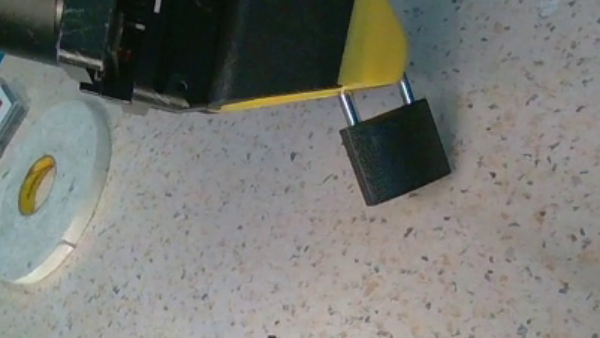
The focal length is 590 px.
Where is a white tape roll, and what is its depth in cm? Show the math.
Location: (51, 186)
Opposite edges: (8, 280), (90, 104)
Span in the image = sqrt((90 - 8)**2 + (280 - 104)**2) = 194 px
Physical span ~ 11.9 cm
Distance from the camera = focal length * physical span / span in the image = 590 * 11.9 / 194 = 36.2 cm
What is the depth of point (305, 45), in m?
0.163
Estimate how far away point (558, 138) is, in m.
0.191
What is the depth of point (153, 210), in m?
0.307
